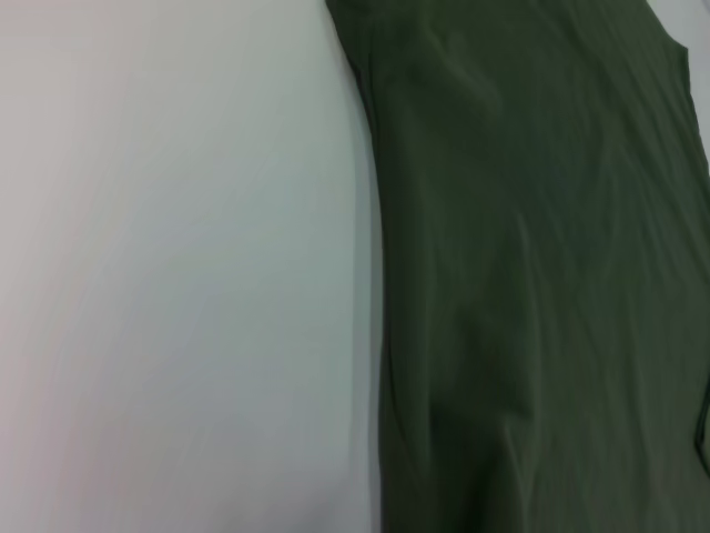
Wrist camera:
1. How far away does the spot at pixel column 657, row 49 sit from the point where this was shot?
Approximately 0.678 meters.
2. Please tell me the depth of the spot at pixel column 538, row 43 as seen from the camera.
Estimated at 0.433 meters.
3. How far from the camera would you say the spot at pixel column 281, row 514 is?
Roughly 0.177 meters from the viewpoint.
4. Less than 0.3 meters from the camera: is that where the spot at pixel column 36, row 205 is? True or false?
True.
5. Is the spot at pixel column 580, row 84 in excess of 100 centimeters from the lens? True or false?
False.
